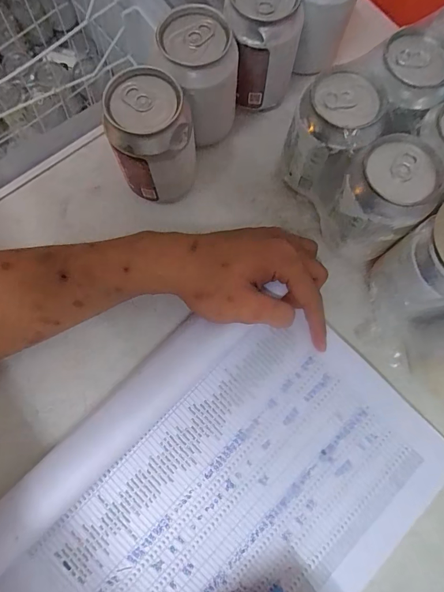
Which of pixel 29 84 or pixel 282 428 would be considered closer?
pixel 282 428

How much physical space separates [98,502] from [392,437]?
225 mm

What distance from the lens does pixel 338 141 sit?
0.871 ft

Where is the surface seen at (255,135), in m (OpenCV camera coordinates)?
(0.033, -0.156, 0.364)

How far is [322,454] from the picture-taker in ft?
0.933

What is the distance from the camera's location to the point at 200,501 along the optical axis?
27.1 centimetres

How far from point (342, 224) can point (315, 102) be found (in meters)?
0.090

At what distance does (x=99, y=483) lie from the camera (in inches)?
10.65

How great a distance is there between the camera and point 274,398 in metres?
0.288

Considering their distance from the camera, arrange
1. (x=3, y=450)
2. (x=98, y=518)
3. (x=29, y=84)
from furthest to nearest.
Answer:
(x=29, y=84), (x=3, y=450), (x=98, y=518)

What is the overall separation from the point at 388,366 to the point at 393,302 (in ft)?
0.195

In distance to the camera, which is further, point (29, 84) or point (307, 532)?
point (29, 84)

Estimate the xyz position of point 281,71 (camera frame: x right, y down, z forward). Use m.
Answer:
(0.053, -0.199, 0.331)

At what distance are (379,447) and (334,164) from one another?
219 mm

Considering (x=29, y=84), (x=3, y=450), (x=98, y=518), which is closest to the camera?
(x=98, y=518)

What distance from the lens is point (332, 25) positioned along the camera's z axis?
32.7cm

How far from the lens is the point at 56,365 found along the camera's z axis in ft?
1.003

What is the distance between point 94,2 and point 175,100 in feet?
1.789

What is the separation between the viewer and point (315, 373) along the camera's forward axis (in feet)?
0.962

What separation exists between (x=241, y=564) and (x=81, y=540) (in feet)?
0.378

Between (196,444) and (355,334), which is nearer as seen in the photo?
(196,444)

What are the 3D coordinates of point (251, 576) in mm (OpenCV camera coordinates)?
(21, 202, 269)

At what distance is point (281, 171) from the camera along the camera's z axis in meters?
0.346
